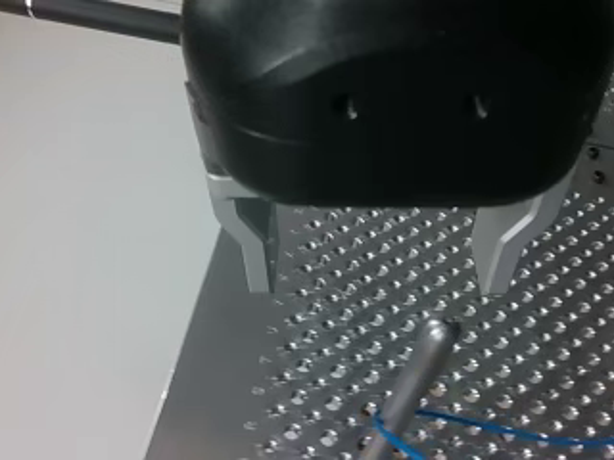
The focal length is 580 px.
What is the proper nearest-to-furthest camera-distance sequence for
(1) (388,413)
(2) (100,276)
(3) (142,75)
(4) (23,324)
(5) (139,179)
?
(1) (388,413) < (4) (23,324) < (2) (100,276) < (5) (139,179) < (3) (142,75)

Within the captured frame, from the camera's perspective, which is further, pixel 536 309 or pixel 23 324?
pixel 536 309

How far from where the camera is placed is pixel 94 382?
32.8cm

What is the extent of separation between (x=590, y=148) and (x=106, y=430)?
1.431 ft

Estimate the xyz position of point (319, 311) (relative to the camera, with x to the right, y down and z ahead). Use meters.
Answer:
(0.008, 0.051, 0.366)

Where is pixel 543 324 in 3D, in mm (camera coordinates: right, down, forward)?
(156, 62, 375)

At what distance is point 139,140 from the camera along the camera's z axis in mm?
471

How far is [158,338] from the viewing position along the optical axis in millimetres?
349

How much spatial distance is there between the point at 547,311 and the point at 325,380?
0.531 feet

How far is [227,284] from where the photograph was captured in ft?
1.220

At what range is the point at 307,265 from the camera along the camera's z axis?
0.388 metres

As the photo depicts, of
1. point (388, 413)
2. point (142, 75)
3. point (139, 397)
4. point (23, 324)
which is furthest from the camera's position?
point (142, 75)

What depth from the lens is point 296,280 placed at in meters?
0.379

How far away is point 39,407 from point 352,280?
0.194 m

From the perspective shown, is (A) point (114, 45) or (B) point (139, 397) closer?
(B) point (139, 397)

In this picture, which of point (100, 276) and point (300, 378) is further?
point (100, 276)

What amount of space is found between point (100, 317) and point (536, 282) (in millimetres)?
286

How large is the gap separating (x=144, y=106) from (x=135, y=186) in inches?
3.94

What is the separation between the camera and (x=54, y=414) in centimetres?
31.5

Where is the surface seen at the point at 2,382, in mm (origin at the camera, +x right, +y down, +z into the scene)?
(-165, 83, 324)

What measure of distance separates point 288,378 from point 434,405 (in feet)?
0.282

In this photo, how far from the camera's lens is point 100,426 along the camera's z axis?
1.026ft

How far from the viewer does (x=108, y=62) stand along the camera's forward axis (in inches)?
21.28
